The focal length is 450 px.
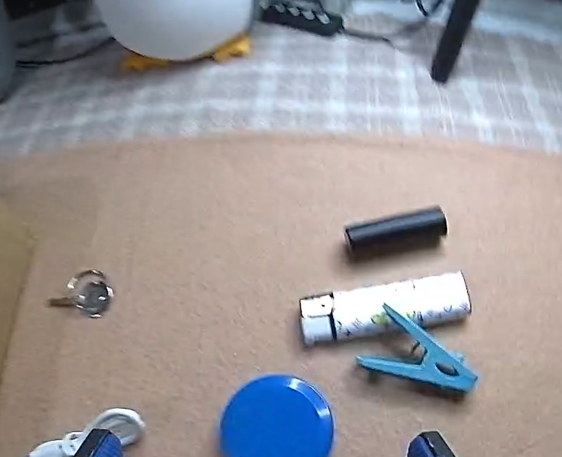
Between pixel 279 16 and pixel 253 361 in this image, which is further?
pixel 279 16

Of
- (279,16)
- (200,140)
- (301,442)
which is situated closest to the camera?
(301,442)

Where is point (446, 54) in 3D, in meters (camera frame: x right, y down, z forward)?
(0.114, -0.125, 0.285)

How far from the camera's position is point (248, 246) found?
24.1 cm

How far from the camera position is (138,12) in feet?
0.94

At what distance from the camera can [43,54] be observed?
400mm

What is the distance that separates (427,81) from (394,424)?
23.2cm

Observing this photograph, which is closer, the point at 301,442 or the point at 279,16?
the point at 301,442

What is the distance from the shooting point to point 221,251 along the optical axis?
0.24m

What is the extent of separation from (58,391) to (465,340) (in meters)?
0.21

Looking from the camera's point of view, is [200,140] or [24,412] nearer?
[24,412]

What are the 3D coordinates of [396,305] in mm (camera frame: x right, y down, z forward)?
(54, 34, 202)

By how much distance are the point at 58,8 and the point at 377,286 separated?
0.44 metres

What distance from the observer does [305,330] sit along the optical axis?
20.3 centimetres

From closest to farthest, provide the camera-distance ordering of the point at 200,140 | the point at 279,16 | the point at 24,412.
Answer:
the point at 24,412 < the point at 200,140 < the point at 279,16

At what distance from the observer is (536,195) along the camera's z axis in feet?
0.79

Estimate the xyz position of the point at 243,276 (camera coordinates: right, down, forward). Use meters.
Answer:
(-0.019, 0.025, 0.232)

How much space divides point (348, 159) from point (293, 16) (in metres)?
0.16

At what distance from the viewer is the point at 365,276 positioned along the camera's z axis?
22.4 centimetres

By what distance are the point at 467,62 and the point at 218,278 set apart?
9.79 inches

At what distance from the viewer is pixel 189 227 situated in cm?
25.3

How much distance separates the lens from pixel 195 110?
12.17 inches

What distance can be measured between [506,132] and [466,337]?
5.85 inches
